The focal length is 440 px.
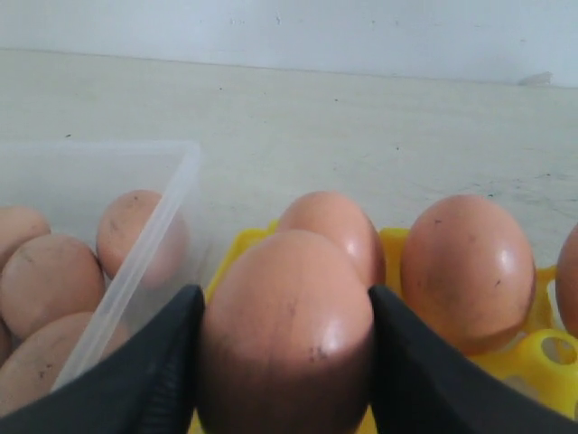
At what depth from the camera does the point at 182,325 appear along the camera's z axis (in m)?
0.10

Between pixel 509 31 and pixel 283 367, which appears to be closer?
pixel 283 367

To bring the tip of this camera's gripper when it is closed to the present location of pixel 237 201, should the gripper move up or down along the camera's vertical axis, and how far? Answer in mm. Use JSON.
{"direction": "up", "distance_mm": 30}

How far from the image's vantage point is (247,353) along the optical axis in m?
0.08

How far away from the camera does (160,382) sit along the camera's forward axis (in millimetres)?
81

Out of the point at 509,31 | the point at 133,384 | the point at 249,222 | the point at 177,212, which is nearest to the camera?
the point at 133,384

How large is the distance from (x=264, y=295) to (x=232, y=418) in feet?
0.07

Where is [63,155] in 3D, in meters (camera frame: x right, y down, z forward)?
(-0.120, -0.023, 0.241)

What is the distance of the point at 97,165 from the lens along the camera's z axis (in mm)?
243

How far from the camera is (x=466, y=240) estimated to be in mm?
138

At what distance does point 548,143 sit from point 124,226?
25.9 cm

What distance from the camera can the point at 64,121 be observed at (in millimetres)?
415

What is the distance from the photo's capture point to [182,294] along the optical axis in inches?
4.30

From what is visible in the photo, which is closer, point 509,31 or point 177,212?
point 177,212

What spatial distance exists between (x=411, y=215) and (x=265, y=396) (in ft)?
0.62

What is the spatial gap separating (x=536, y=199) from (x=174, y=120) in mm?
282

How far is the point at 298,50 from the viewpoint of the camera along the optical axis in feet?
1.38

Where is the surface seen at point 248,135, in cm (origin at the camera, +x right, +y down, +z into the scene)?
(-3.0, -4.9, 35.0)

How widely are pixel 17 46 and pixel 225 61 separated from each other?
0.34 metres

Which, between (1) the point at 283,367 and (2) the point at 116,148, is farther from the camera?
(2) the point at 116,148

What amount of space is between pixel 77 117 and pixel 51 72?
0.15m

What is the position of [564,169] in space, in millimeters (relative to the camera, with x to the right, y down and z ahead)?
(163, -17, 265)

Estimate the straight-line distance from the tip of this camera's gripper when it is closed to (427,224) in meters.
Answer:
0.06

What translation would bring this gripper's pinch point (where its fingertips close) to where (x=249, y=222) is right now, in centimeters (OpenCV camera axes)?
(-2.2, -1.7, 14.7)

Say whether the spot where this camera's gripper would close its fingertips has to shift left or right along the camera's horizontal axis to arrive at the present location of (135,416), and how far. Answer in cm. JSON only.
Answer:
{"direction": "left", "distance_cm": 2.2}

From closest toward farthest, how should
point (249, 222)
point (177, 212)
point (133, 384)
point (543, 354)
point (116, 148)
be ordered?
point (133, 384), point (543, 354), point (177, 212), point (116, 148), point (249, 222)

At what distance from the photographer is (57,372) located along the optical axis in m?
0.15
